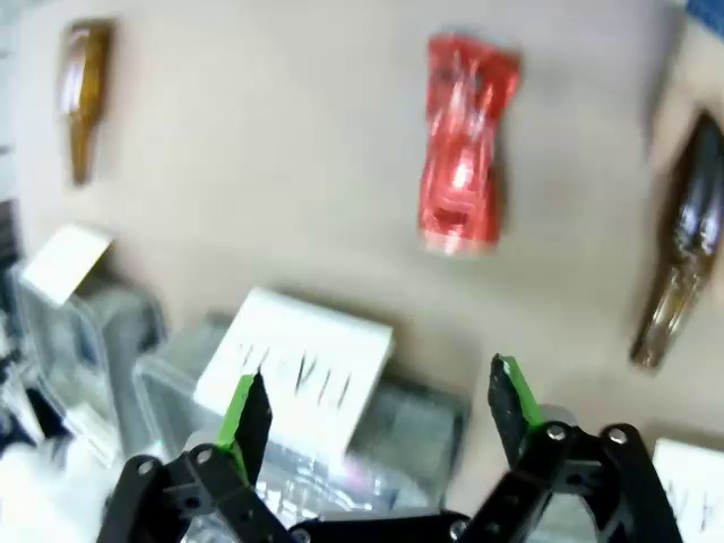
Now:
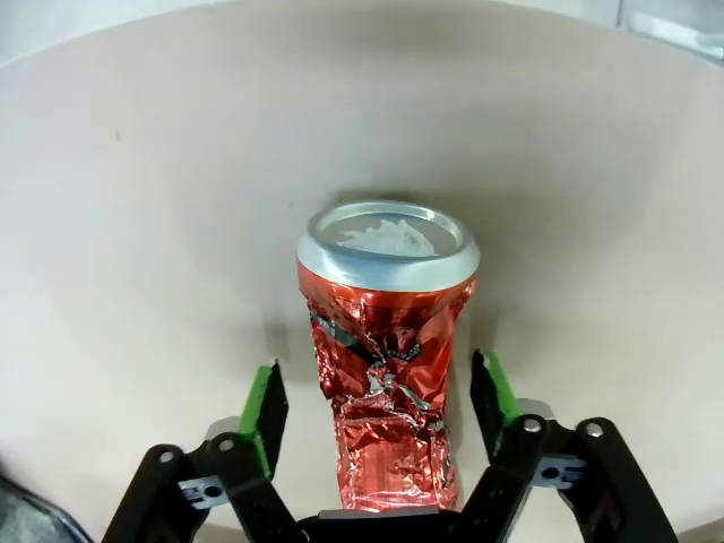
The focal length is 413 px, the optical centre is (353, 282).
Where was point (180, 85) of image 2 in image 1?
out of view
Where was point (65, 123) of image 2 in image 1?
out of view
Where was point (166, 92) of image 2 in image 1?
out of view
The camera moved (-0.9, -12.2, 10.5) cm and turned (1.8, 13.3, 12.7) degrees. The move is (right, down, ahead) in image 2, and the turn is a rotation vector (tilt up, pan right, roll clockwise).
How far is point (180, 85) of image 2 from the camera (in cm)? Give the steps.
In image 1: out of view, so can't triangulate
Depth ≈ 11.4 cm
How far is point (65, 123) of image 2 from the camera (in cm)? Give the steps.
In image 1: out of view, so can't triangulate
Depth ≈ 12.7 cm
